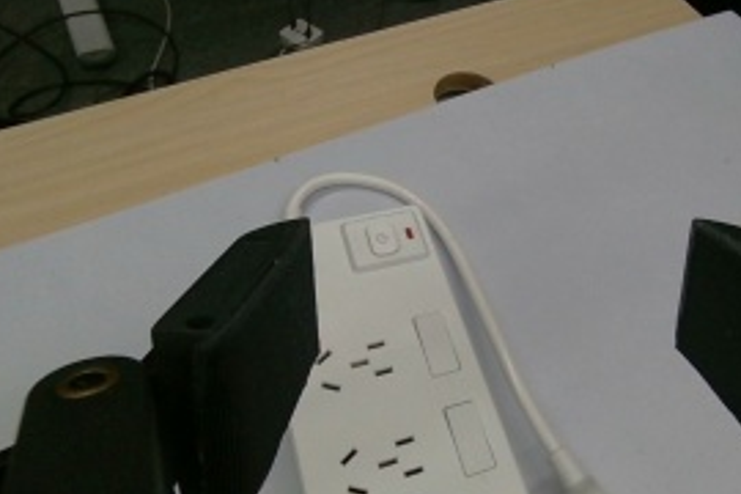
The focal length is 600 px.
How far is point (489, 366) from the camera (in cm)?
29.1
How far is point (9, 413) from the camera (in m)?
0.250
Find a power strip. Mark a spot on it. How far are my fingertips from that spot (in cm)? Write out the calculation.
Where the fingertips would meet: at (514, 266), depth ≈ 11.2 cm
Power strip: at (415, 487), depth ≈ 23.7 cm
Forward = object depth − fingertip depth = 23.7 − 11.2 = 12.5 cm
Right of the fingertips ≈ -2.8 cm
Down from the fingertips ≈ 9.0 cm
Distance = √(forward² + right² + down²) = √(12.5² + (-2.8)² + 9.0²) = 15.7 cm
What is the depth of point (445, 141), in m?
0.363
